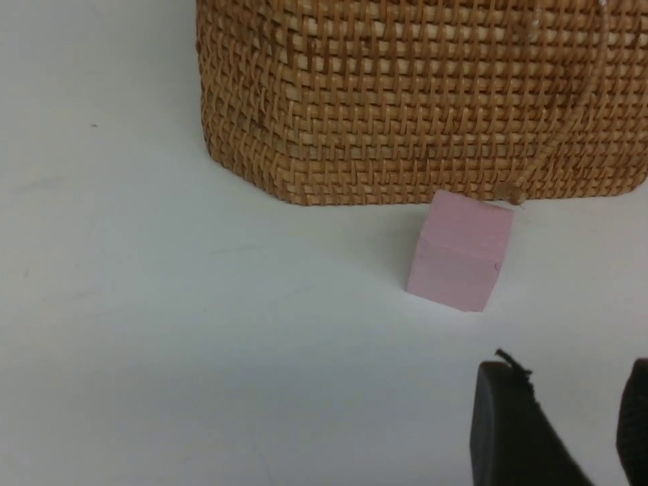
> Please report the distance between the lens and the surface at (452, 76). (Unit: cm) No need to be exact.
26 cm.
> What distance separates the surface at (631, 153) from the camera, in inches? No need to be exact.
12 in.
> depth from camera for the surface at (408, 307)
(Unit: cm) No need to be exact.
26 cm.
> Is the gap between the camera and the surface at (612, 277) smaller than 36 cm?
Yes.
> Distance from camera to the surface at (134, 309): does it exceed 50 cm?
No.
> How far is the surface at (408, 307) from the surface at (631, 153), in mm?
146 mm.
